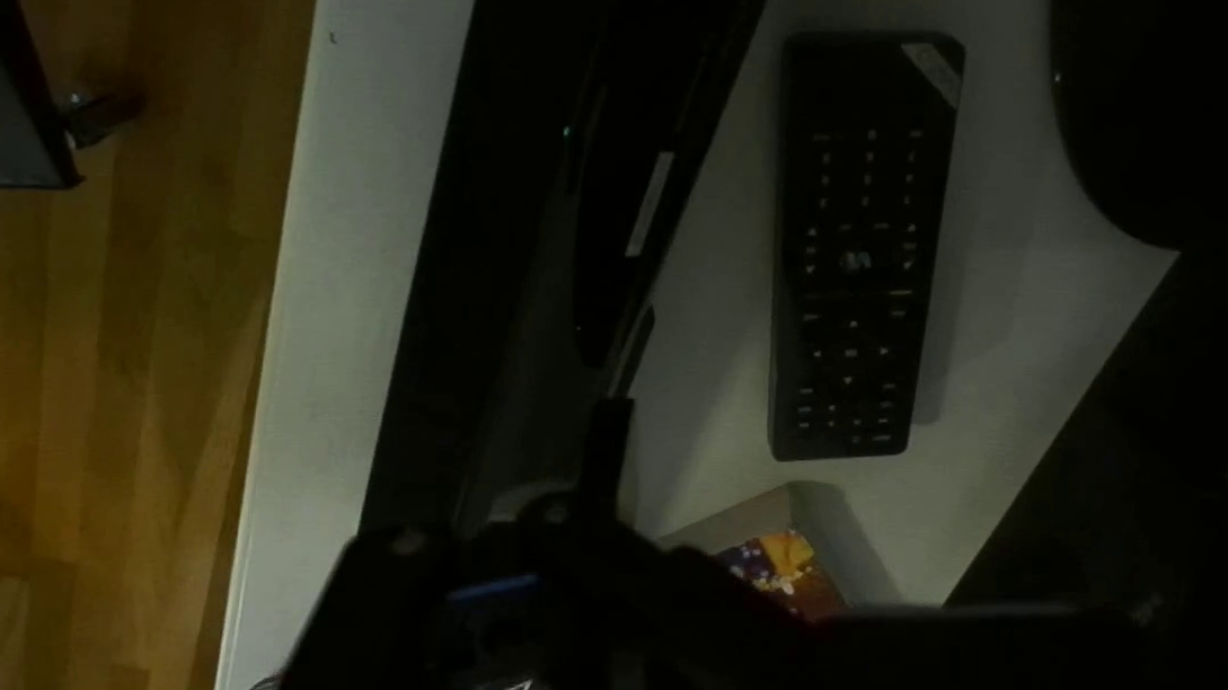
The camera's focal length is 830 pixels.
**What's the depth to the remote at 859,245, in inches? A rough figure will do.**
The camera is separated from the remote at 859,245 by 11 inches.

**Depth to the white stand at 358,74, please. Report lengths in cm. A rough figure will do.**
The distance from the camera to the white stand at 358,74 is 25 centimetres.

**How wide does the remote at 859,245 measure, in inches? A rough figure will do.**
The true width of the remote at 859,245 is 2 inches.

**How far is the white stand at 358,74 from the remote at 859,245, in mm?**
The real-world distance between the white stand at 358,74 and the remote at 859,245 is approximately 168 millimetres.

